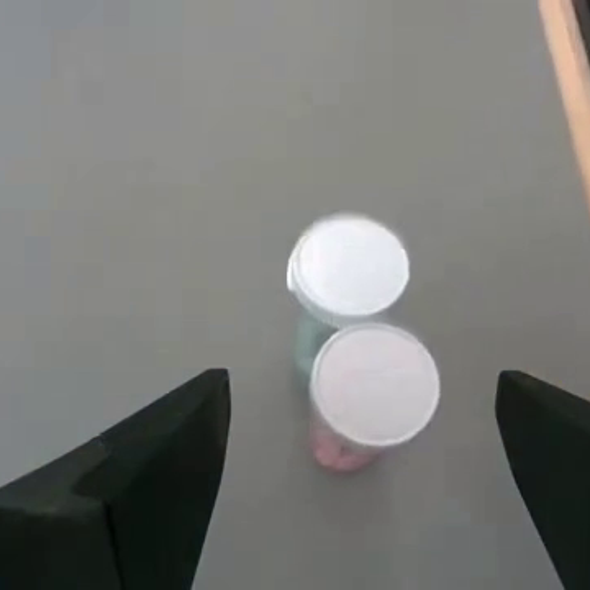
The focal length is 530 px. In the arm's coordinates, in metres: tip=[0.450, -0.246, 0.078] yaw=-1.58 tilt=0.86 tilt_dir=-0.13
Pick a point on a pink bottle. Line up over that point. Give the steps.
Pink bottle: pixel (372, 395)
Spot straight below the gripper: (366, 392)
Offset right in the image ≈ 0.000 m
Offset up in the image ≈ -0.002 m
Image right, in the arm's axes = (cos(yaw), sin(yaw)) = (cos(-1.58), sin(-1.58)) = (-0.009, -1.000)
Image up, in the arm's axes = (-sin(yaw), cos(yaw)) = (1.000, -0.009)
Move = offset right × image right + offset up × image up = 0.000 × (-0.009, -1.000) + (-0.002) × (1.000, -0.009) = (-0.002, 0.000) m
New position = tip + move = (0.450, -0.246) + (-0.002, 0.000) = (0.448, -0.246) m
Length of the move = √((-0.002)² + 0.000²) = 0.002 m
Lined up already (within 0.02 m)? 0.002 < 0.02, so yes
